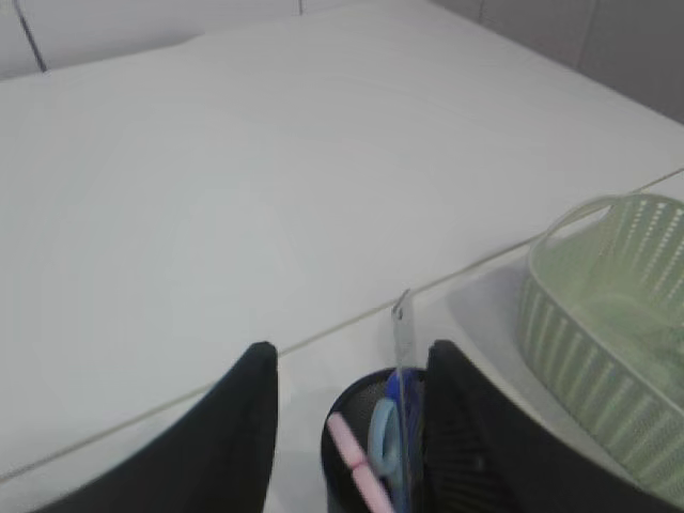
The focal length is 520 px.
I'm trying to figure out if the spot at pixel (107, 308) or the spot at pixel (152, 70) is closer to the camera. Which? Format: JSON

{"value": "spot at pixel (107, 308)"}

I'm trying to figure out if the spot at pixel (127, 181) or the spot at pixel (550, 356) is closer to the camera. Which? Format: JSON

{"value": "spot at pixel (550, 356)"}

I'm trying to figure out if the spot at pixel (336, 89) or the spot at pixel (652, 277) is closer to the camera. Which? Format: JSON

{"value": "spot at pixel (652, 277)"}

Would you say the spot at pixel (121, 207) sits under 50 inches away from the camera? Format: JSON

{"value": true}

Checking: how far is the spot at pixel (121, 207) from the spot at pixel (652, 277) in inches? Format: JSON

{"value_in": 18.5}

If you stretched a string from the spot at pixel (127, 181) straight to the spot at pixel (336, 89), how long would it be in inches? Format: JSON

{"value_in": 11.7}

